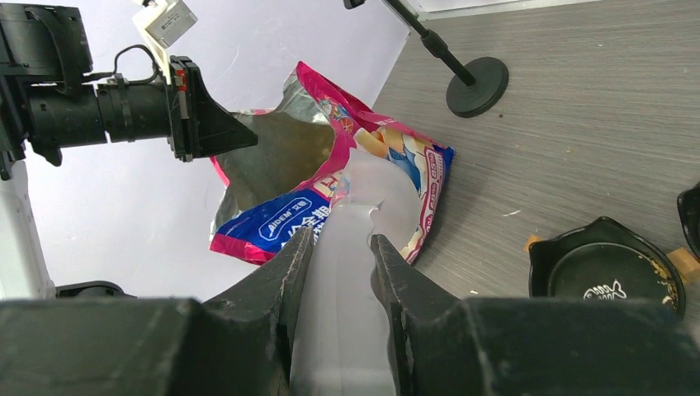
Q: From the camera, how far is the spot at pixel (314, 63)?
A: About 78.6 cm.
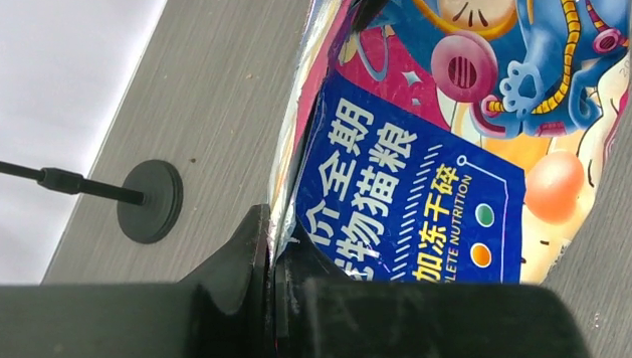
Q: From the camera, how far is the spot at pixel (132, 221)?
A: About 54.6 cm.
